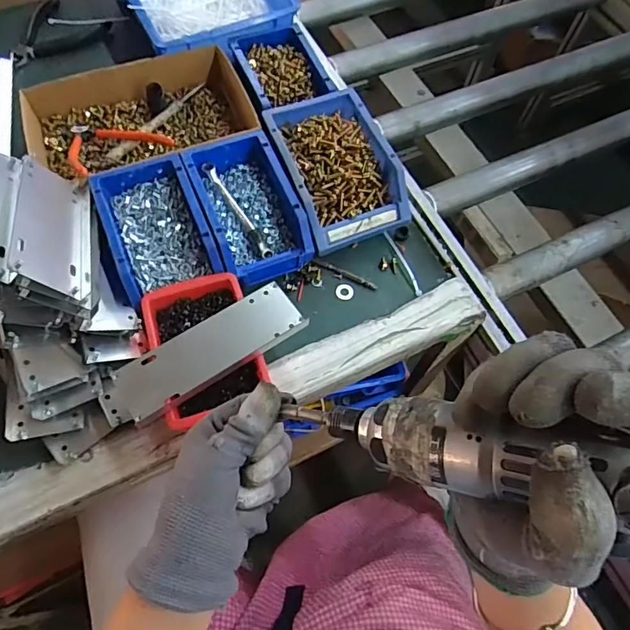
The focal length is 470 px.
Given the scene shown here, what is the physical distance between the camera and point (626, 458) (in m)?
0.176

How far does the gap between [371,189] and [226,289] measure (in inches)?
8.26

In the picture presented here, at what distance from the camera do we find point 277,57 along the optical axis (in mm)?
641

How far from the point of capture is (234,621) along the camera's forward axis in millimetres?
526

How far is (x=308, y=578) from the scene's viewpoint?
66.4cm

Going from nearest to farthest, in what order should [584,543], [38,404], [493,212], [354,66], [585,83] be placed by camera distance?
[584,543], [38,404], [354,66], [493,212], [585,83]

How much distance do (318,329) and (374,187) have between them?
0.597 ft

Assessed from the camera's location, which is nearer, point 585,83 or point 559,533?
point 559,533

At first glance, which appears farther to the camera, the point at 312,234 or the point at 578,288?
the point at 578,288

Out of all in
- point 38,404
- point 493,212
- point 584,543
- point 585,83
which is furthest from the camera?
point 585,83

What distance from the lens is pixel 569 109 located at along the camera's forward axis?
160.0 cm

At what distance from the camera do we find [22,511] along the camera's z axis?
0.428m

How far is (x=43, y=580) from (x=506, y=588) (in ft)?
2.588

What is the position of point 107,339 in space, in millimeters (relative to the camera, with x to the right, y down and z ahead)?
(-207, 24, 471)

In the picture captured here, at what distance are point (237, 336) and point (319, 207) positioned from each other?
19.0 centimetres

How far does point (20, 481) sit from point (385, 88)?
41.64 inches

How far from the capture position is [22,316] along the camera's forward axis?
1.357 feet

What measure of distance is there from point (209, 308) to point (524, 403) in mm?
366

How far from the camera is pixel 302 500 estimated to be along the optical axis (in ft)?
3.662

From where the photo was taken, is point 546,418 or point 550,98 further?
point 550,98

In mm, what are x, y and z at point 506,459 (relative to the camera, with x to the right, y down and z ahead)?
(81, 61, 201)

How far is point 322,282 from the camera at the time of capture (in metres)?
0.556

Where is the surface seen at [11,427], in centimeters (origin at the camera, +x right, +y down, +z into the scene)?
(-28.0, 10.4, 43.7)
